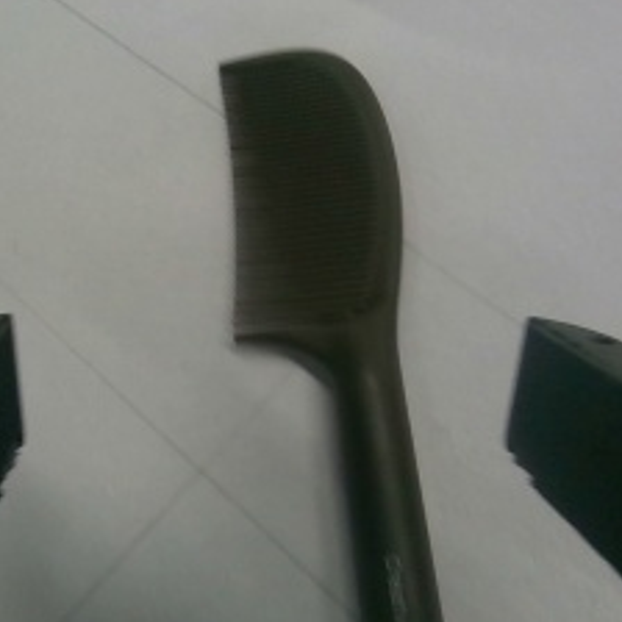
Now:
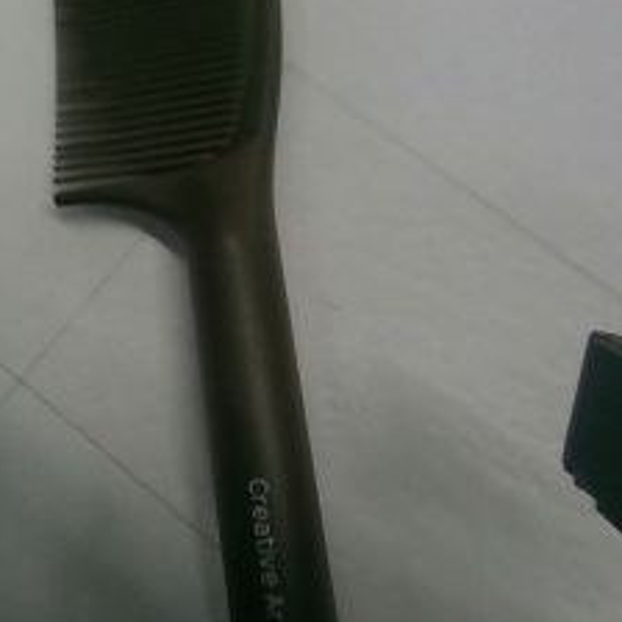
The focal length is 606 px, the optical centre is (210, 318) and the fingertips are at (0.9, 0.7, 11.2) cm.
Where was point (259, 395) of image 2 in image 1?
[391, 495]
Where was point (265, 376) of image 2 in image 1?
[395, 480]
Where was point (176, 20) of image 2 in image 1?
[326, 209]
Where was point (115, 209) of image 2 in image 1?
[276, 346]
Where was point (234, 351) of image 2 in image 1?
[371, 461]
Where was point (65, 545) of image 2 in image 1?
[229, 602]
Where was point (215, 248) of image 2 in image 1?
[357, 383]
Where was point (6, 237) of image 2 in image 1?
[193, 362]
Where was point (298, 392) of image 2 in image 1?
[418, 494]
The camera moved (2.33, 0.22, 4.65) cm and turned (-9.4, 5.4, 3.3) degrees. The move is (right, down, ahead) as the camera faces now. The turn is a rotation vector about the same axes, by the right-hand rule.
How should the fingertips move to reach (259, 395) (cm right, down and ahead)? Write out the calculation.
Same point in image 1: (391, 495)
Lens distortion: small
Corrected for the turn = (391, 495) rotated by (9.4, -5.4, -3.3) degrees = (332, 380)
Disparity in x = 332 - 259 = 73 px
Pixels from centre = 332 - 210 = 122 px
Depth = (focal length × move right - pixels from centre × move ahead) / disparity = (606 × 2.33 - 122 × 4.65) / 73 = (1411.98 - 567.3) / 73 = 844.68 / 73 = 11.6 cm
Right of the camera = (x - centre x) × depth / focal length = (259 - 210) × 11.6 / 606 = 0.9 cm
Down from the camera = (y - centre y) × depth / focal length = (395 - 318) × 11.6 / 606 = 1.5 cm
From the fingertips = (right, down, depth) - fingertips = (0.9, 1.5, 11.6) - (0.9, 0.7, 11.2) = (0.0, 0.8, 0.4) cm
Between the fingers? yes
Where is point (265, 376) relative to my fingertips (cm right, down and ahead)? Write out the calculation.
Same point in image 1: (395, 480)
Lens distortion: small
Corrected for the turn = (395, 480) rotated by (9.4, -5.4, -3.3) degrees = (336, 366)
Disparity in x = 336 - 265 = 71 px
Pixels from centre = 336 - 210 = 126 px
Depth = (focal length × move right - pixels from centre × move ahead) / disparity = (606 × 2.33 - 126 × 4.65) / 71 = (1411.98 - 585.9) / 71 = 826.08 / 71 = 11.6 cm
Right of the camera = (x - centre x) × depth / focal length = (265 - 210) × 11.6 / 606 = 1.1 cm
Down from the camera = (y - centre y) × depth / focal length = (376 - 318) × 11.6 / 606 = 1.1 cm
From the fingertips = (right, down, depth) - fingertips = (1.1, 1.1, 11.6) - (0.9, 0.7, 11.2) = (0.2, 0.4, 0.4) cm
Between the fingers? yes
